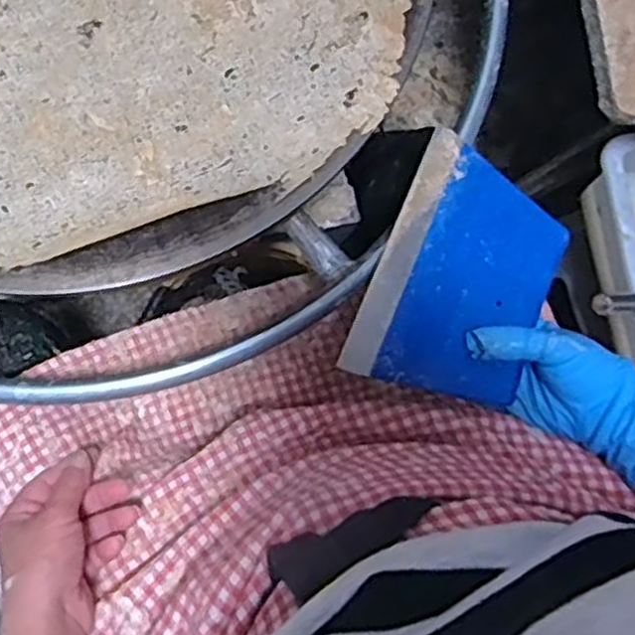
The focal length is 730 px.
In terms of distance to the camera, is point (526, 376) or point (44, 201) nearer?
point (44, 201)

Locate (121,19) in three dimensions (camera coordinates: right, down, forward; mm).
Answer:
(-143, -219, 497)

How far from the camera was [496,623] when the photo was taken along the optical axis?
311 mm

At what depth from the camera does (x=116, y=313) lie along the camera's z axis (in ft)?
3.364

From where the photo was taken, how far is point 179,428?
24.14 inches

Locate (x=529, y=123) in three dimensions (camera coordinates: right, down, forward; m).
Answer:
(0.316, -0.302, 1.150)

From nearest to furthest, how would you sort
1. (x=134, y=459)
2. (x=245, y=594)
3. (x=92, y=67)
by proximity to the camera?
(x=245, y=594)
(x=92, y=67)
(x=134, y=459)

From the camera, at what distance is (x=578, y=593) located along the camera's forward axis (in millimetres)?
311

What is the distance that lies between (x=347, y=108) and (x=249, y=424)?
23.8cm

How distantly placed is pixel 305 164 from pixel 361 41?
0.337 ft

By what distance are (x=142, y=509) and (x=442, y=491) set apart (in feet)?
0.683

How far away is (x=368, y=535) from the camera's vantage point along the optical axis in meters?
0.418

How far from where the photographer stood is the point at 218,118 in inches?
19.77

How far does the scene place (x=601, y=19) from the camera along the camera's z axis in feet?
1.906

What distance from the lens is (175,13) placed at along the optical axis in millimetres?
503

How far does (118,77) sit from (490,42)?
0.980ft

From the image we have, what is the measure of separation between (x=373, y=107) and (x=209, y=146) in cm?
12.0

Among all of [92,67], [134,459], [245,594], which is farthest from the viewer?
[134,459]

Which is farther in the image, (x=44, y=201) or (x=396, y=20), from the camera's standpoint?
(x=396, y=20)

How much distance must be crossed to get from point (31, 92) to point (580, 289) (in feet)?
2.046

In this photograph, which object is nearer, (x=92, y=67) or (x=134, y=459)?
(x=92, y=67)

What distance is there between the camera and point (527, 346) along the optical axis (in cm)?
53.9

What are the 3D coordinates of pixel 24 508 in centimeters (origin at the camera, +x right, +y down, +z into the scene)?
(-19.8, 12.5, 49.8)
